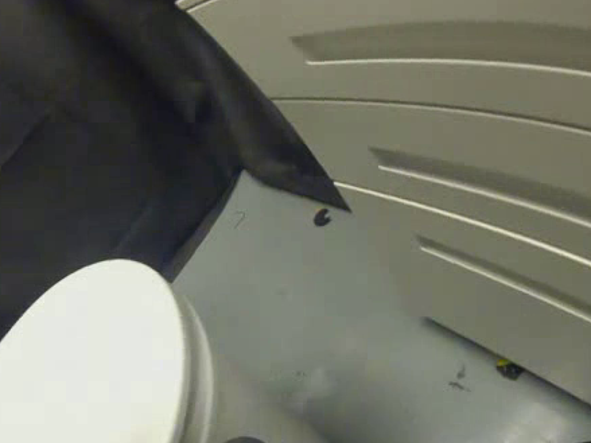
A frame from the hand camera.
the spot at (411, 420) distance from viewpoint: 49.7 cm
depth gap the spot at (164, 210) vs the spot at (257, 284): 35.0 cm
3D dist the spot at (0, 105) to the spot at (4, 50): 17.5 cm
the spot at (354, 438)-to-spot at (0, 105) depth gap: 34.8 cm
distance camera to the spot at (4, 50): 84.9 cm
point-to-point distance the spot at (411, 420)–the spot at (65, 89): 108.1 cm
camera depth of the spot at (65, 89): 95.7 cm
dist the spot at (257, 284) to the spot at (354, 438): 39.8 cm
